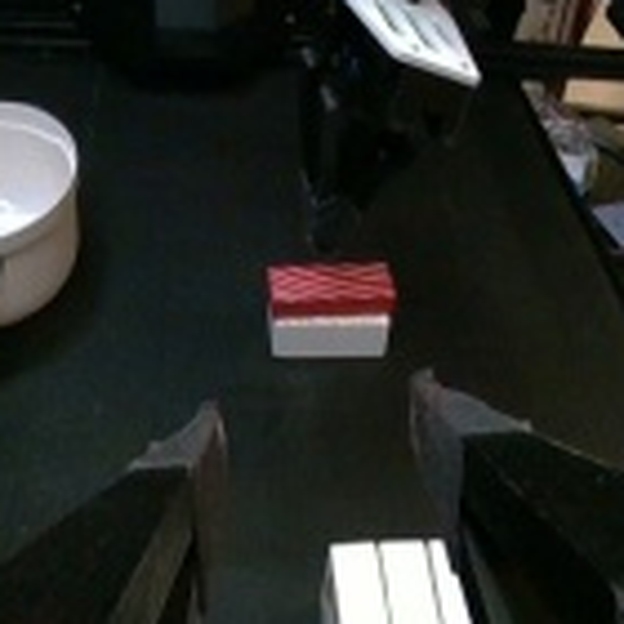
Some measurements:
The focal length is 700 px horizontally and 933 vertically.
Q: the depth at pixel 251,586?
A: About 354 millimetres
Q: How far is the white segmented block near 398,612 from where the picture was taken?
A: About 312 millimetres
